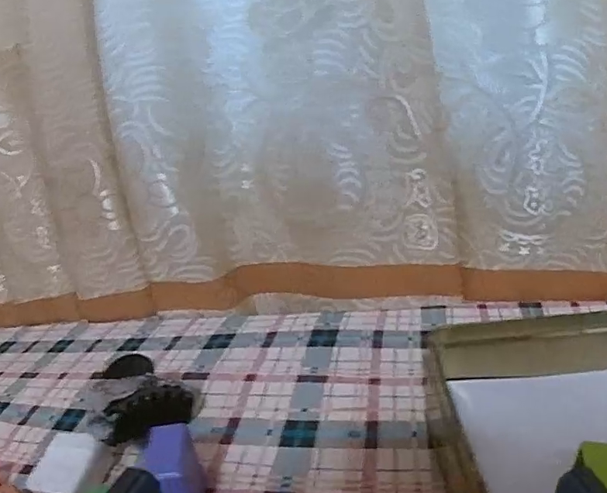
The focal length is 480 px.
The real-world distance between the patterned curtain at pixel (332, 79) and the purple block at pixel (177, 472) is approximately 290 millimeters.
The camera's distance to the white block at pixel (64, 467) comes out to 210 millimeters.
The distance between the lens and the patterned curtain at pixel (332, 79) is 350 millimeters.
In camera coordinates, the black clip at pixel (146, 399) has a depth of 248 millimeters.
The range from the camera to the spot at pixel (325, 393) is 292 millimeters.
In terms of distance to the camera, between the spot at pixel (172, 410) and the purple block at pixel (177, 472) the larger belongs to the spot at pixel (172, 410).
Of the spot at pixel (91, 77) and the spot at pixel (39, 256), the camera is closer to the spot at pixel (91, 77).
The spot at pixel (135, 290) appears at a camera distance of 433 millimeters.
